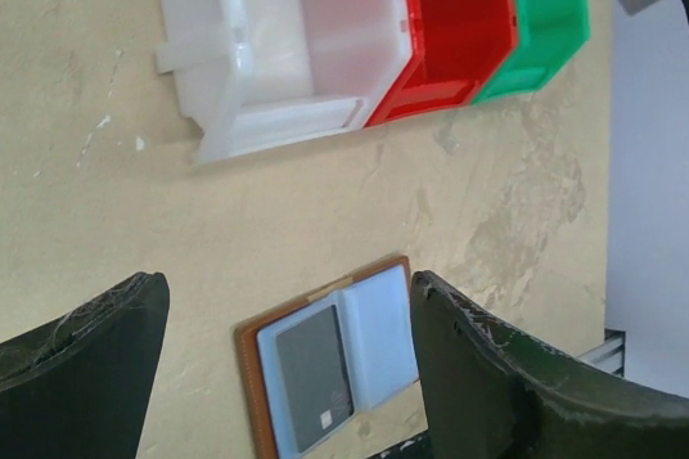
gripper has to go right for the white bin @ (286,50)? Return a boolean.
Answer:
False
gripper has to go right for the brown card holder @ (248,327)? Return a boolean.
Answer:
False
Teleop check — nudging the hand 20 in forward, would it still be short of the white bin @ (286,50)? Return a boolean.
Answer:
False
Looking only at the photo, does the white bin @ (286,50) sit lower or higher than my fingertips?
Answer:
In the photo, the white bin @ (286,50) appears higher than the fingertips.
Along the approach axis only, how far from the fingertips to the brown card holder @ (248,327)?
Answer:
It's 8.4 cm.
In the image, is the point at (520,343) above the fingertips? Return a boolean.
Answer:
False.
